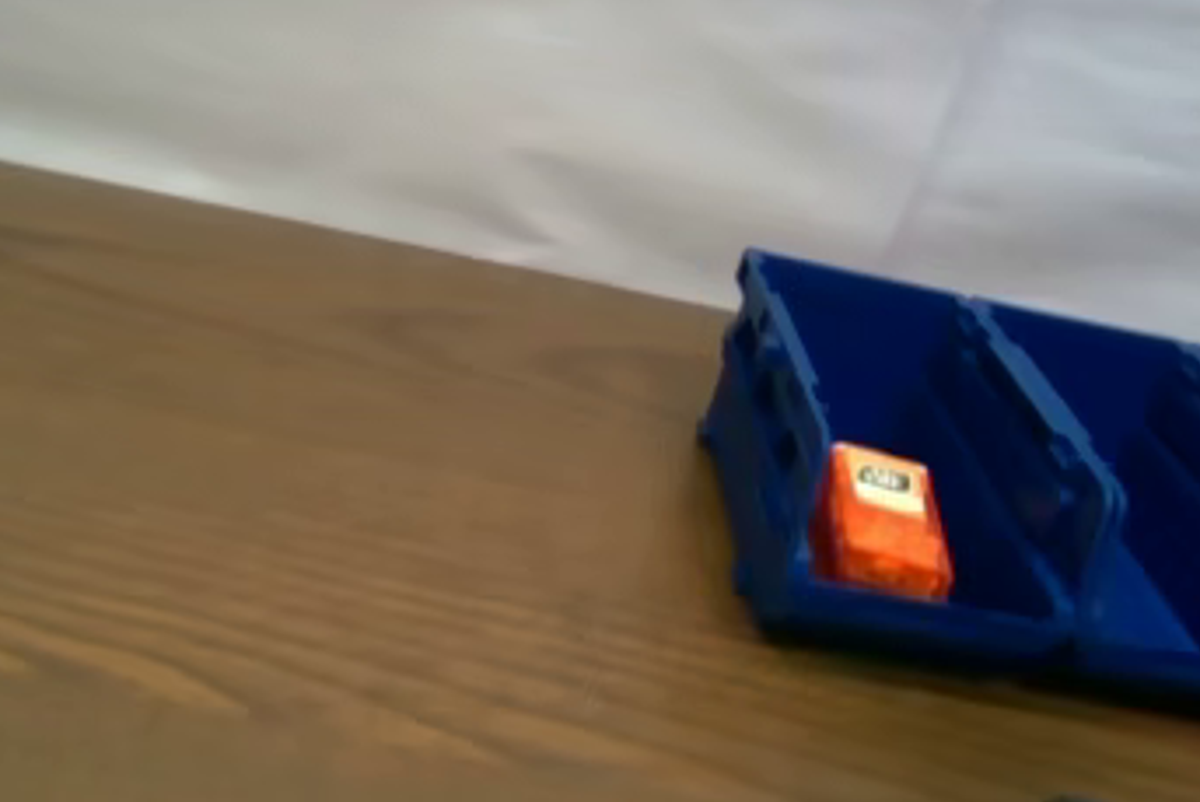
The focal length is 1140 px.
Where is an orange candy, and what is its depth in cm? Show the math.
Location: (879, 541)
Edges: (821, 507), (944, 536)
Size in the image = √((944 − 821)² + (536 − 507)²) = 126 px
Physical size ≈ 4.2 cm
Depth = focal length × physical size / size in the image = 1140 × 4.2 / 126 = 38.0 cm
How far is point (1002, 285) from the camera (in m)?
0.591
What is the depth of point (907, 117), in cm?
55.0
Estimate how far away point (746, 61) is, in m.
0.543
